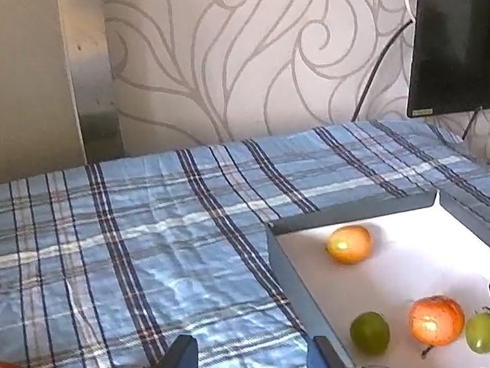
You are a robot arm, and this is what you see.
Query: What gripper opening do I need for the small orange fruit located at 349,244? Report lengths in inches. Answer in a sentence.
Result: I'd say 1.5 inches.
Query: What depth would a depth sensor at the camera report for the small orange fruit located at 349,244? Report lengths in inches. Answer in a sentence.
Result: It's about 15.4 inches away.
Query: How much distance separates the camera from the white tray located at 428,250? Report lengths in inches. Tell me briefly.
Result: Looks like 16.3 inches.
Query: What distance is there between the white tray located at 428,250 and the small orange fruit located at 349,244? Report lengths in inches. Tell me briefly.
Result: About 3.2 inches.
